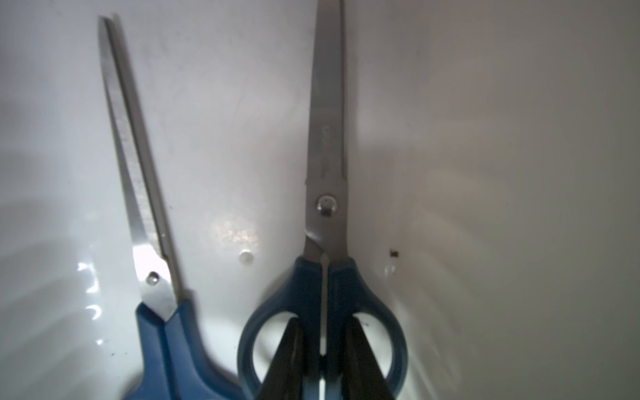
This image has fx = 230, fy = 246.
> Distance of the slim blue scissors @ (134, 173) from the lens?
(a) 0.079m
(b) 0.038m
(a) 0.079m
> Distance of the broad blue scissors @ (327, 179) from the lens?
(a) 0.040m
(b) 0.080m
(b) 0.080m
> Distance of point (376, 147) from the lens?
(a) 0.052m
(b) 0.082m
(b) 0.082m
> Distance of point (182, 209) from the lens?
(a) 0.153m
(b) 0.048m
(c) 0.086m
(c) 0.086m
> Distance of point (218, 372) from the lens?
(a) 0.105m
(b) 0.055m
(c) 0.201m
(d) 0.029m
(a) 0.105m
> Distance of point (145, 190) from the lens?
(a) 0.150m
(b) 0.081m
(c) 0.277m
(b) 0.081m
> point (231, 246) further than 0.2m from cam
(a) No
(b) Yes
(a) No
